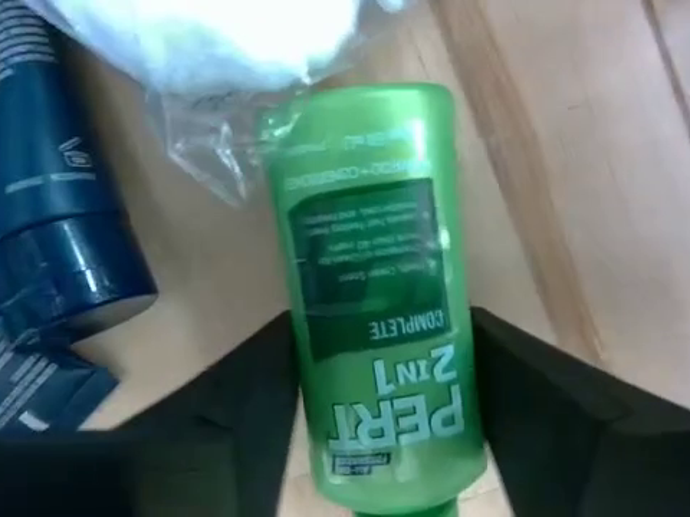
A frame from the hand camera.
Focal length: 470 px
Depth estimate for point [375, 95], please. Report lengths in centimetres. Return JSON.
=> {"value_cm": 8.0}
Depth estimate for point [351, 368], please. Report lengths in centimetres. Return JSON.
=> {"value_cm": 8.4}
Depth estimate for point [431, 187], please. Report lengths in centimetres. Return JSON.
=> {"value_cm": 8.2}
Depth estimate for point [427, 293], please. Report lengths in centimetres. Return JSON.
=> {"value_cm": 8.4}
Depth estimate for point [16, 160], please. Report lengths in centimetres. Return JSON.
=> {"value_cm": 8.3}
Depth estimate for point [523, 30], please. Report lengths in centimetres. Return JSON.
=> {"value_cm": 9.8}
